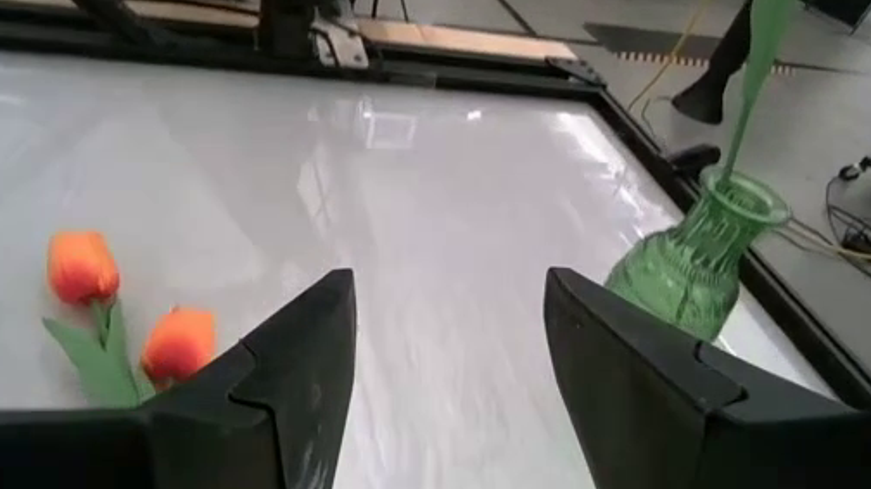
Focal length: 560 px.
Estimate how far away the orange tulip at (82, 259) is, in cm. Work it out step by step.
Physical span ≈ 4.1 cm
Endpoints: (82, 232), (82, 304)
Span in the image = 304 − 232 = 72 px
Distance = focal length × physical span / span in the image = 560 × 4.1 / 72 = 31.9 cm
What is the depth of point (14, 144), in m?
0.42
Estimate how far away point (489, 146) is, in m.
0.56
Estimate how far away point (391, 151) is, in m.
0.51
